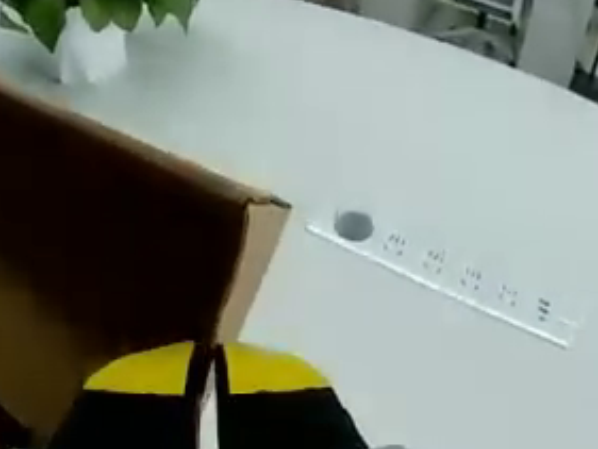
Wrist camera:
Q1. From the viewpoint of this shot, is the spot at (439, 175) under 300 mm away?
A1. No

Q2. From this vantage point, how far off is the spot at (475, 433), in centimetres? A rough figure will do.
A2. ~30 cm

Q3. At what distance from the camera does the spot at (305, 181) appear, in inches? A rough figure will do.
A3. ~19 in

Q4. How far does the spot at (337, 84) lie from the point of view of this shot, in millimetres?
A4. ~646 mm

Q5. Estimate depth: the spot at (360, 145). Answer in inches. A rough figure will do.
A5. ~21 in

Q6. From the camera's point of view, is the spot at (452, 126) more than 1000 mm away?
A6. No

